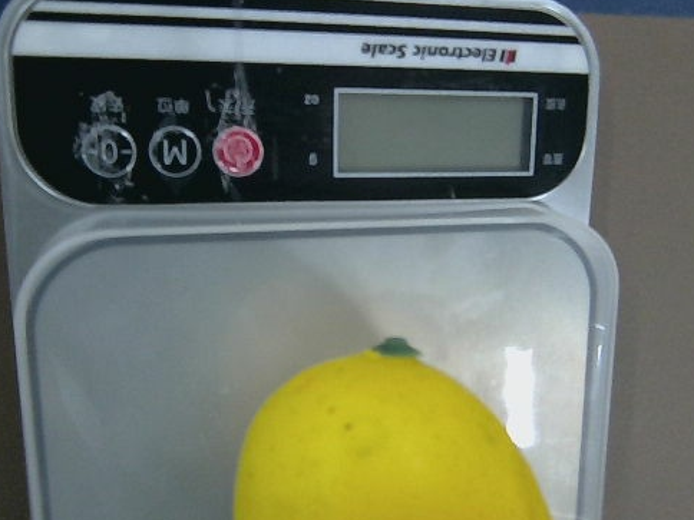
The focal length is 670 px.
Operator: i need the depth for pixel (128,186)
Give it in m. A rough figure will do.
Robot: That's 0.16 m.
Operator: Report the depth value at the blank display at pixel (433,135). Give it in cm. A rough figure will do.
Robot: I'd estimate 18 cm.
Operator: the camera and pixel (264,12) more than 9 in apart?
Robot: No.
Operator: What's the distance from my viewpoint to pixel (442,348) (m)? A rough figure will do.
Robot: Depth: 0.17 m.
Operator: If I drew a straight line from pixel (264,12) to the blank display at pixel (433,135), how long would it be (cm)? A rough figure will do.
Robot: Straight line: 5 cm.
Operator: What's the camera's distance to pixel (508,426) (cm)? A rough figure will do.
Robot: About 18 cm.
